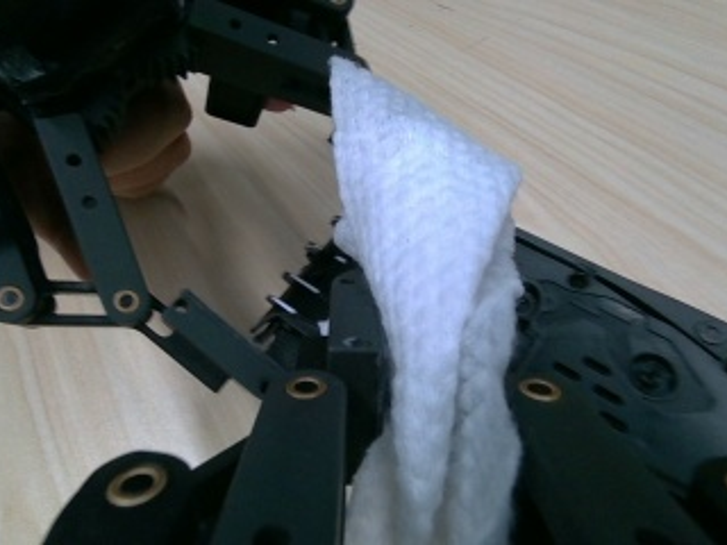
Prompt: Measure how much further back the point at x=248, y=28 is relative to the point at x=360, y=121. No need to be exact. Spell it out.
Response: three centimetres

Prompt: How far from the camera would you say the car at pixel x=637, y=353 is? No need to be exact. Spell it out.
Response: ten centimetres

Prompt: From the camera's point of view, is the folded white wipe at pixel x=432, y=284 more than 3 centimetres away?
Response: yes

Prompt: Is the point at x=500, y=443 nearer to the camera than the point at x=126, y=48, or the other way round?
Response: the point at x=500, y=443

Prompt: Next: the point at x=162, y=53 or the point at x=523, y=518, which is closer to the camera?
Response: the point at x=523, y=518

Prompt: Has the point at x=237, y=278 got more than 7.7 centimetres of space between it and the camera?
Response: yes

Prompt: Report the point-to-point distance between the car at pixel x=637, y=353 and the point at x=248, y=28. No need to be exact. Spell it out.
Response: twelve centimetres

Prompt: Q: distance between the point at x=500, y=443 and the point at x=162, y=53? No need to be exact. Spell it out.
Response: twelve centimetres

